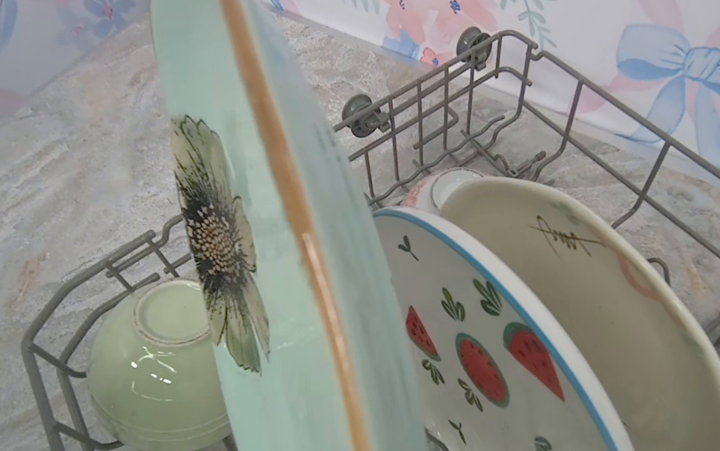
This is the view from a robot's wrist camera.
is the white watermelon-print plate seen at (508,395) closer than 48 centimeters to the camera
yes
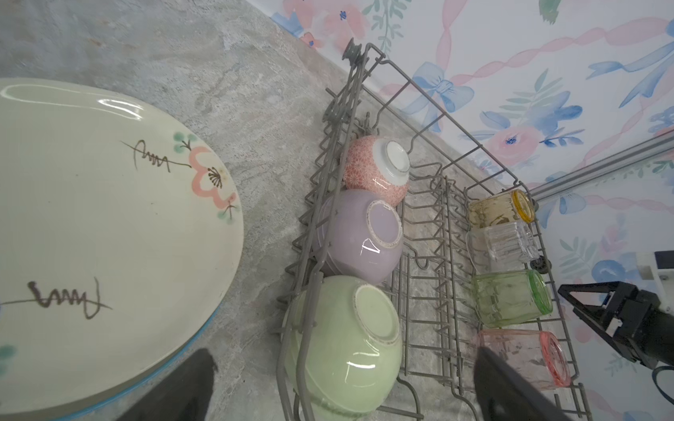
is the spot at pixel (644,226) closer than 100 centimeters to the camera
yes
